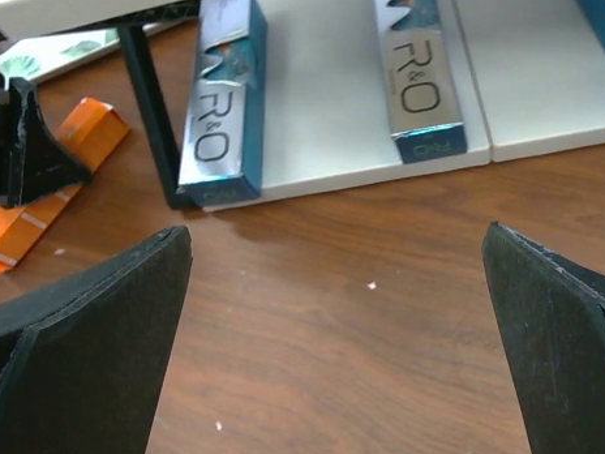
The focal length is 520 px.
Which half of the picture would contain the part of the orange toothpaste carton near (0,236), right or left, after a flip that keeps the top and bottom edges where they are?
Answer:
Right.
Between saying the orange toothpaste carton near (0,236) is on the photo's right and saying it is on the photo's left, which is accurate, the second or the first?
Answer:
The second.
